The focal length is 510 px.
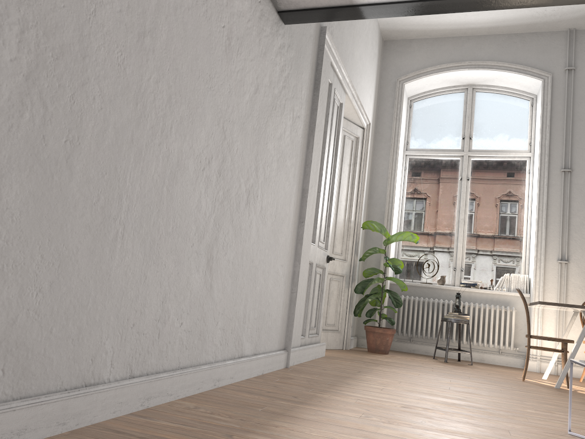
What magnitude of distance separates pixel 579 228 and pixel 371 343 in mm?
2931

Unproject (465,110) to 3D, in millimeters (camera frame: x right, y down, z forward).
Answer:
(2529, -1657, 7415)

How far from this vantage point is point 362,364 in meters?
4.85

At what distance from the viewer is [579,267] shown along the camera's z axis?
617cm

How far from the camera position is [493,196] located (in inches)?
280

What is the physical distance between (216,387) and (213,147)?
134 centimetres

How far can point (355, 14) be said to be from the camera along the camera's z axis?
11.0ft

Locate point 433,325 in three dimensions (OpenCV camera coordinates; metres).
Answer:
(1.85, 1.34, 6.67)

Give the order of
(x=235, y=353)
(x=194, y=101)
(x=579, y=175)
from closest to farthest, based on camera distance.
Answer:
(x=194, y=101) → (x=235, y=353) → (x=579, y=175)

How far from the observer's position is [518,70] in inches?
268

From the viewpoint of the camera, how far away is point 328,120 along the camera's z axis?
494 centimetres

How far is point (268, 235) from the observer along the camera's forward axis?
3.56 meters

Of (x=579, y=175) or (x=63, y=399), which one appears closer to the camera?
(x=63, y=399)

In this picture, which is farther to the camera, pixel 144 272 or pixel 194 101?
pixel 194 101

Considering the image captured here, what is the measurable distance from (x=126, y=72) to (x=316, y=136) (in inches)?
105

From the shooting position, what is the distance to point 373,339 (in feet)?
20.3

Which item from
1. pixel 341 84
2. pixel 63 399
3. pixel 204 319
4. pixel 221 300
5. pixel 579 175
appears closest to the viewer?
pixel 63 399

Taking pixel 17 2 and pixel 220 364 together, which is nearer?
pixel 17 2

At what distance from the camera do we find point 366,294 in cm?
691

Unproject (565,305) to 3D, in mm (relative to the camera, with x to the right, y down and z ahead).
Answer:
(2514, 751, 4660)

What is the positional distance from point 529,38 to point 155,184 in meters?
6.40

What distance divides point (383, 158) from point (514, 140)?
187 centimetres

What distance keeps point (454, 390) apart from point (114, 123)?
3135 millimetres
